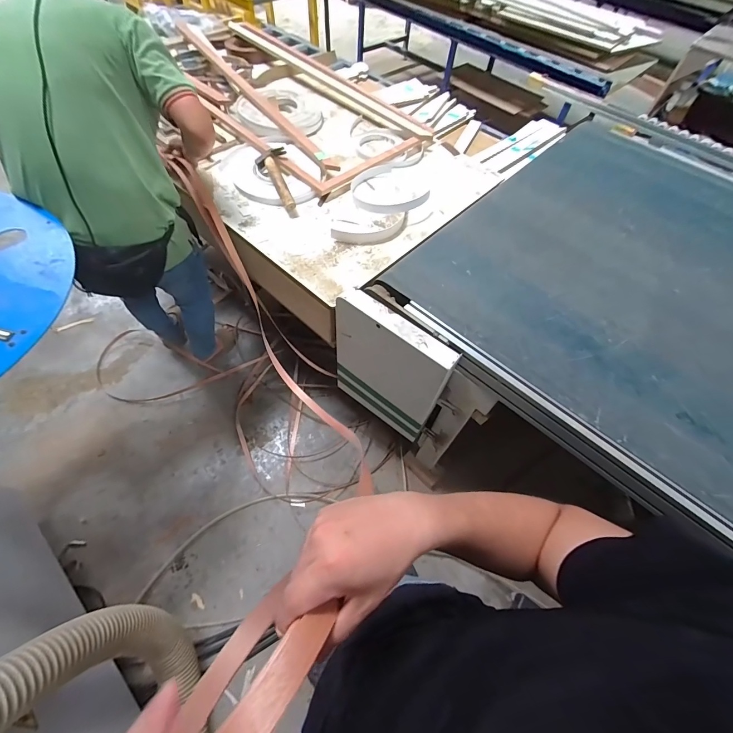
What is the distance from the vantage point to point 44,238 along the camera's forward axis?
800mm

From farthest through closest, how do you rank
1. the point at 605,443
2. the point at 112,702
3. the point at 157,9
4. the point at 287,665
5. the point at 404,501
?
1. the point at 157,9
2. the point at 112,702
3. the point at 605,443
4. the point at 404,501
5. the point at 287,665

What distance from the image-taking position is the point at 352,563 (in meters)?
0.246

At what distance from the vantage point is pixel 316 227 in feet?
3.574

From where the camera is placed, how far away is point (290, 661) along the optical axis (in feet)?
0.746

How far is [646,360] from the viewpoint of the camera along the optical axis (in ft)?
2.817

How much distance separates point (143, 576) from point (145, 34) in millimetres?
1644

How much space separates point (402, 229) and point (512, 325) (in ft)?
1.685

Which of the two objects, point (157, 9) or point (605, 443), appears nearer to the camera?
point (605, 443)

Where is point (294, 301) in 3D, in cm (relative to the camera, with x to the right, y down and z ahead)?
(-22.2, -20.0, 106.6)

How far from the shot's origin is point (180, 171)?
3.694 ft

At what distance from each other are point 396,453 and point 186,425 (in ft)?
3.072

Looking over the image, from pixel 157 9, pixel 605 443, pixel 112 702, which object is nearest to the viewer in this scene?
pixel 605 443

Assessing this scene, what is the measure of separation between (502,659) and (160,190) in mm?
1153

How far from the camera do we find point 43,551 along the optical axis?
1.095m

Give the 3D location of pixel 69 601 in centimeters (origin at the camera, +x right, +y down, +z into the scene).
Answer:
(-85.5, 67.7, 99.6)

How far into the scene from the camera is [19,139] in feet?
2.542

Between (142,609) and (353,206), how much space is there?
1.342 m

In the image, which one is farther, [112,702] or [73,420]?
[73,420]

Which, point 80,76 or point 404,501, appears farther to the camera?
point 80,76

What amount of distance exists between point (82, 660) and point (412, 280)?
1.179 meters

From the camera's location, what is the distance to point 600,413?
736 millimetres

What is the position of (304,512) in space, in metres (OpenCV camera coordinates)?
(-0.250, 0.592, 1.409)
